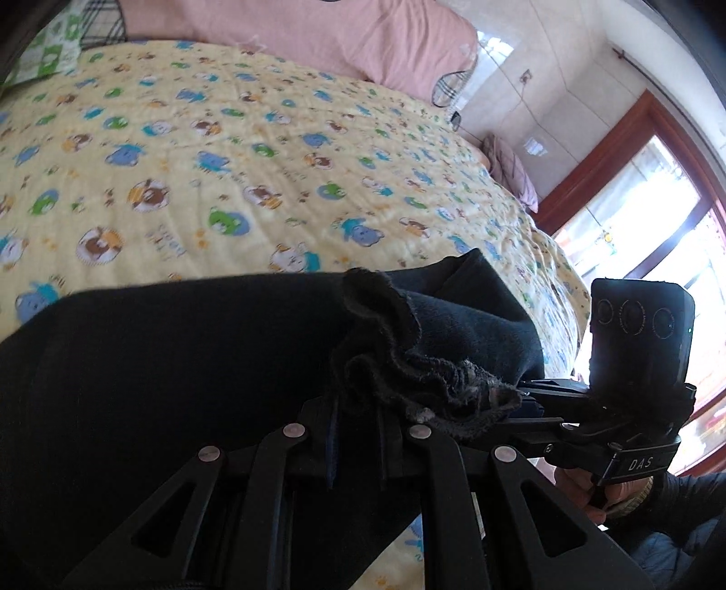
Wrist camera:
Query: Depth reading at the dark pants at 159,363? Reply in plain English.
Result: Around 3.4 inches.
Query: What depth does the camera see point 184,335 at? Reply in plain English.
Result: The depth is 3.7 inches.
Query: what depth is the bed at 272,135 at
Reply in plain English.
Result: Somewhere near 9.9 inches.
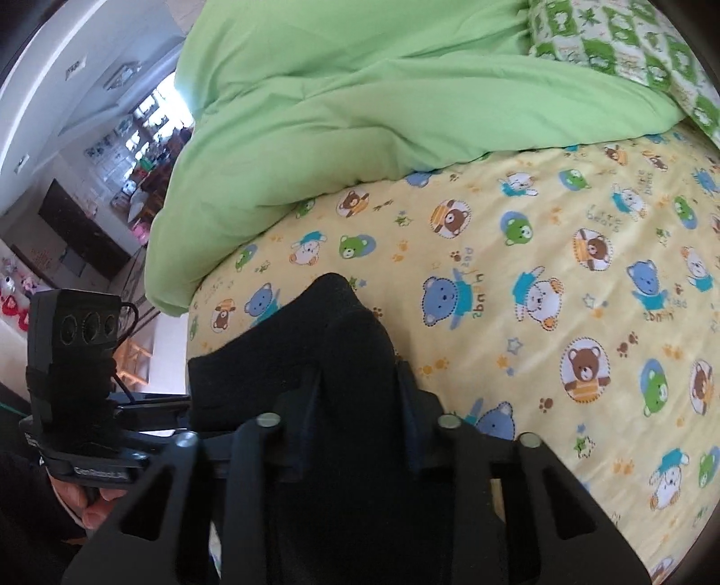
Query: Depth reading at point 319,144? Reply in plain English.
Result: Around 8.8 inches.
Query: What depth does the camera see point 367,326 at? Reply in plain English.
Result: The depth is 4.7 inches.
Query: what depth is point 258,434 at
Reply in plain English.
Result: Somewhere near 2.8 inches.
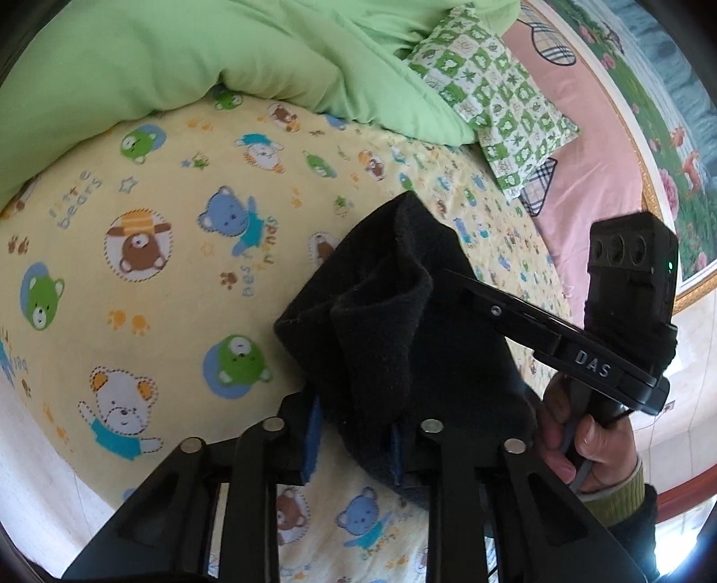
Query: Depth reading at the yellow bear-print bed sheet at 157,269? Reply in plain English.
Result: Around 3.5 inches.
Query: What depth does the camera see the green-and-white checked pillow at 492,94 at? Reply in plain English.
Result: The depth is 12.7 inches.
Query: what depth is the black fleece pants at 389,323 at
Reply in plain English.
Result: Somewhere near 3.4 inches.
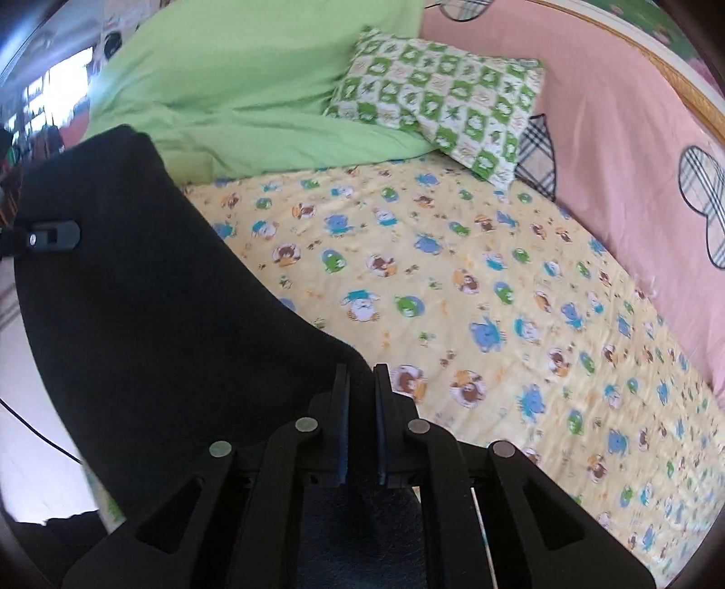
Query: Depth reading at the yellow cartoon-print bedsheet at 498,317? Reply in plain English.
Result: Around 9.9 inches.
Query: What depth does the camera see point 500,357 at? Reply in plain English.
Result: The depth is 8.9 inches.
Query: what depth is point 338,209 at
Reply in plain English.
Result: Somewhere near 12.5 inches.
